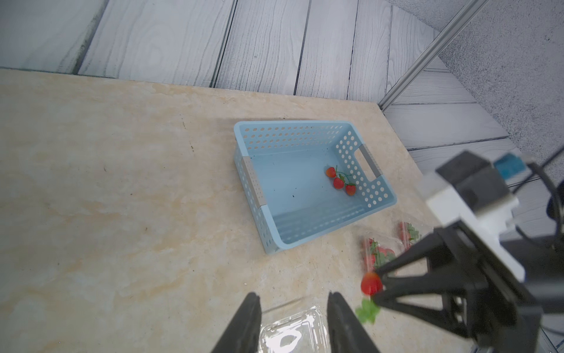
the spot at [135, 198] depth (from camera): 28.7 cm.
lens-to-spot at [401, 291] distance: 18.1 cm.
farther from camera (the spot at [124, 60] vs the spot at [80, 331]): The spot at [124, 60].
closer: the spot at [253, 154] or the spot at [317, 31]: The spot at [253, 154].
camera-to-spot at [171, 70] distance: 39.6 cm.
